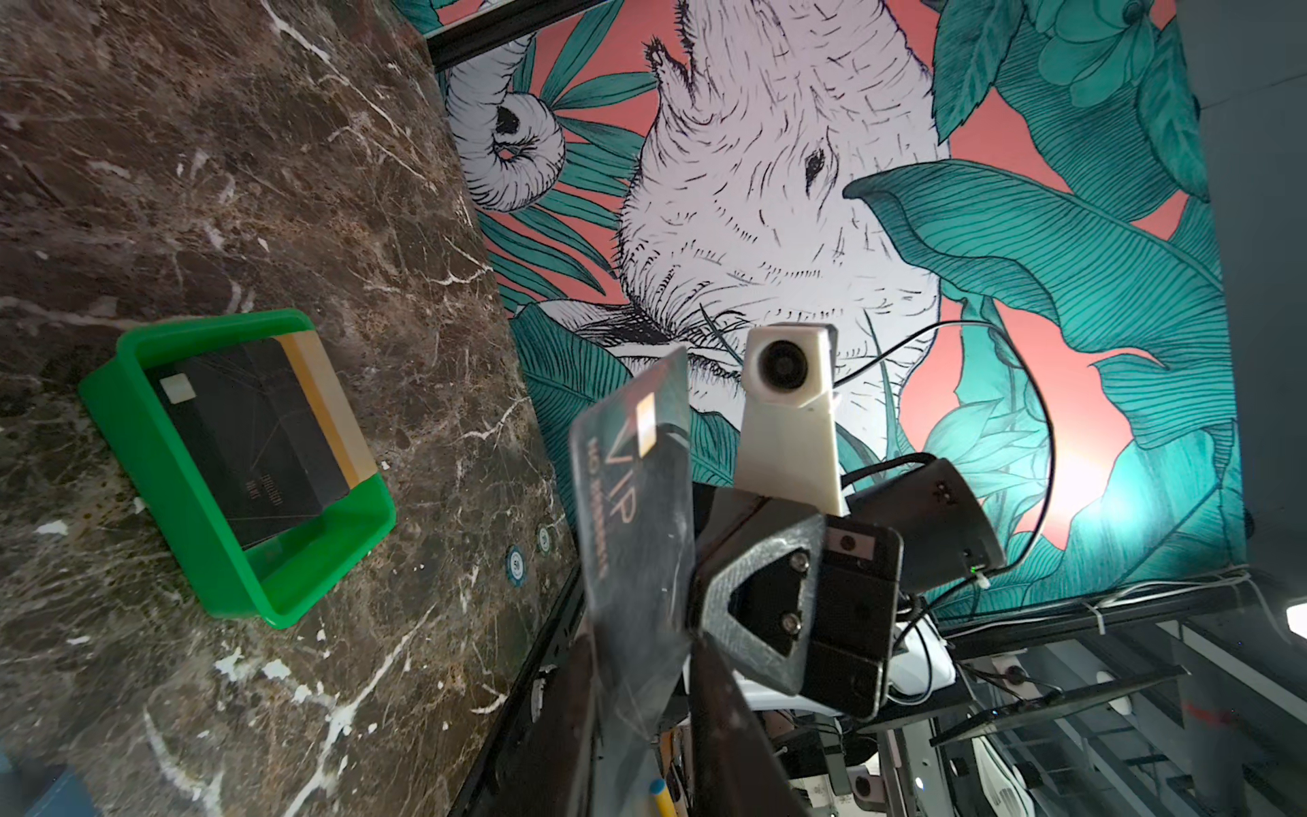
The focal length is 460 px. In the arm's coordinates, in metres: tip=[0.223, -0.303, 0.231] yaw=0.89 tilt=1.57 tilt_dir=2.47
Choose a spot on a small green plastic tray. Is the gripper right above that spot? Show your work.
Small green plastic tray: at (191, 523)
Going straight down, the gripper lands: left of the picture
Offset right in the picture ≈ -0.019 m (as if seen from straight overhead; perspective puts the point's pixel right of the landing spot)
Offset up in the picture ≈ 0.089 m
Picture right, in the arm's axes = (cos(yaw), sin(yaw)) = (cos(0.89), sin(0.89)) = (0.629, 0.777)
Picture up, in the arm's axes = (-sin(yaw), cos(yaw)) = (-0.777, 0.629)
Move = offset right × picture right + offset up × picture up = -0.019 × (0.629, 0.777) + 0.089 × (-0.777, 0.629) = (-0.081, 0.041) m
Target = tip + move = (0.223, -0.303) + (-0.081, 0.041) = (0.142, -0.262) m
Distance to move = √((-0.081)² + 0.041²) = 0.091 m
Lined up (within 0.02 m)? 0.091 ≥ 0.02, so no
